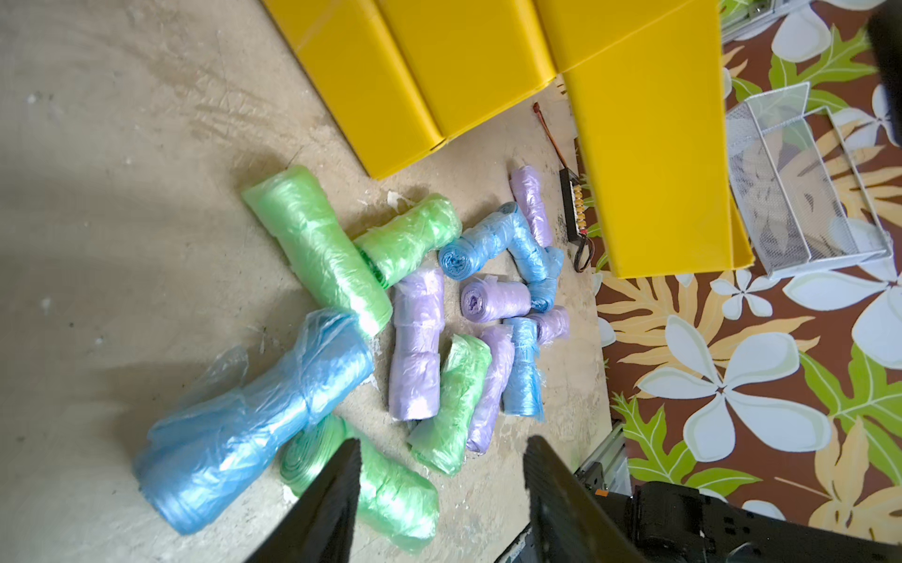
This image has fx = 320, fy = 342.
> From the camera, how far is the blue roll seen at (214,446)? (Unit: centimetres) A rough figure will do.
13
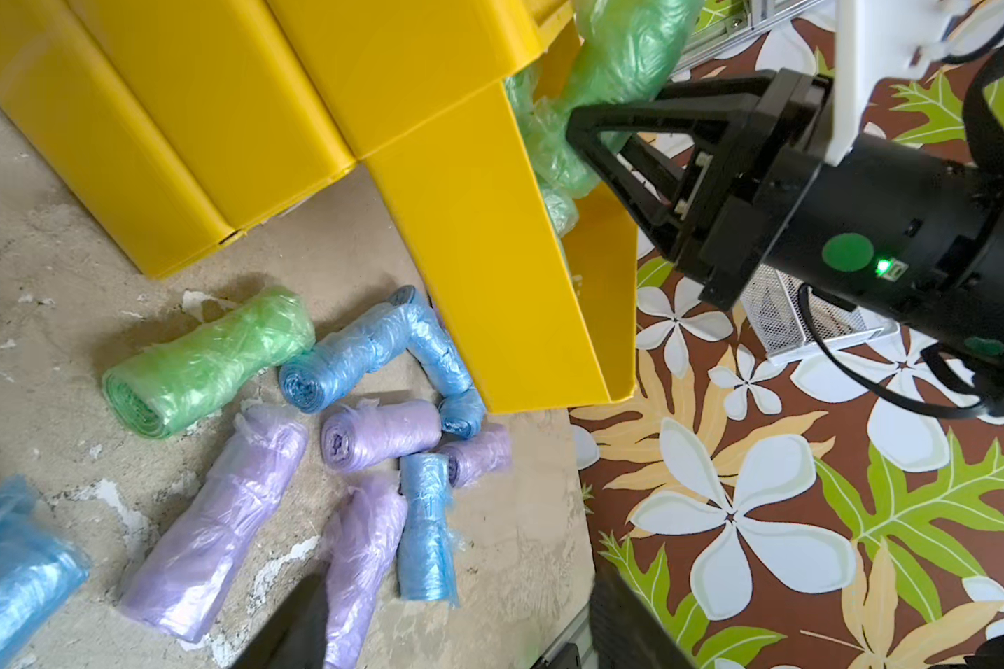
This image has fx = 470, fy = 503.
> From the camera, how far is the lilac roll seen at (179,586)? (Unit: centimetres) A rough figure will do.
20
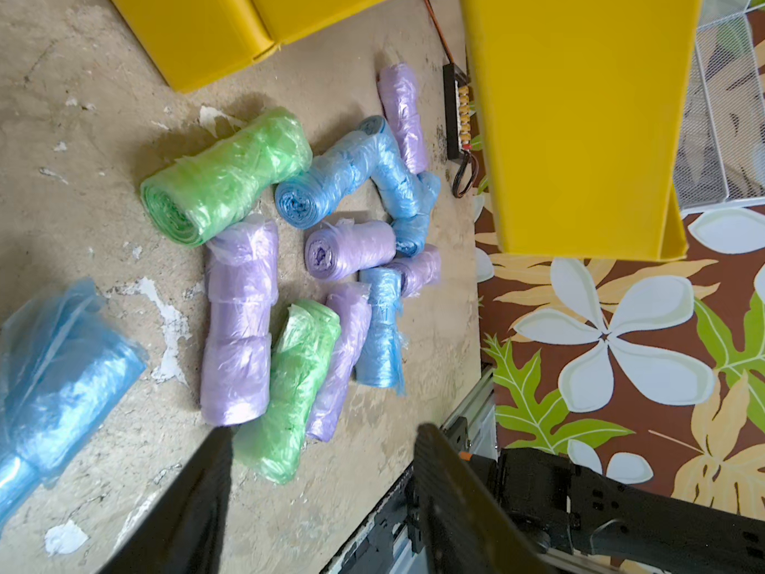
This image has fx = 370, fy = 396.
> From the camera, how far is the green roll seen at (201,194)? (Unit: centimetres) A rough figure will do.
18
